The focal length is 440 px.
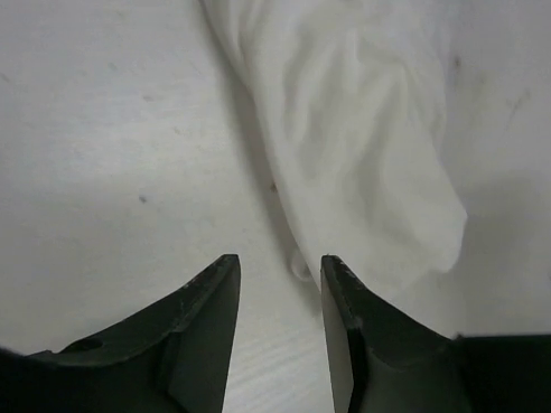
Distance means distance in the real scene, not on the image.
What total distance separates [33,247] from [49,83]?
0.229ft

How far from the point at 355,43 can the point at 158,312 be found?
0.236 metres

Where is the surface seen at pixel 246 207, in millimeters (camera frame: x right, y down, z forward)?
(-15, 1, 229)

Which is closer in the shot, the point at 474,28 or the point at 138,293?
the point at 138,293

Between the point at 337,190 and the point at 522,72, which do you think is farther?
the point at 522,72

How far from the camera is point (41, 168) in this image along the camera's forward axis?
184mm

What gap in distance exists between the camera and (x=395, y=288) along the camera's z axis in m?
0.274

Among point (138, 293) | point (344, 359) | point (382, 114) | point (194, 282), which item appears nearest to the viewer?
point (344, 359)

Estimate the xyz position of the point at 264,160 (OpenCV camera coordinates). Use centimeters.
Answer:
(-0.6, -2.5, 23.8)

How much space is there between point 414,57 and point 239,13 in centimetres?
13.6

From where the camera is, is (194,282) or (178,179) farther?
(178,179)

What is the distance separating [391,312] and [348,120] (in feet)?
0.637

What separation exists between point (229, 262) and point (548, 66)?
0.402m

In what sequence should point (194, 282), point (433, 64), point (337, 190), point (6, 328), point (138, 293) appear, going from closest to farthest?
point (194, 282)
point (6, 328)
point (138, 293)
point (337, 190)
point (433, 64)

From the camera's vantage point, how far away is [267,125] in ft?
0.784

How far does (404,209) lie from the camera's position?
282 millimetres

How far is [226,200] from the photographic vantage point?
224 millimetres

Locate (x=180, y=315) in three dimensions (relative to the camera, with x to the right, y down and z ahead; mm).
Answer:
(-20, 23, 93)

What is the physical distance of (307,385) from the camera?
9.32 inches

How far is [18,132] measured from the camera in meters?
0.181

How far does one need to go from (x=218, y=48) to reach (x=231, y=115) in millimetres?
36

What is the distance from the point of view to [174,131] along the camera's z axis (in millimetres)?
214

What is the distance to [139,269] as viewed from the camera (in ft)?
0.654
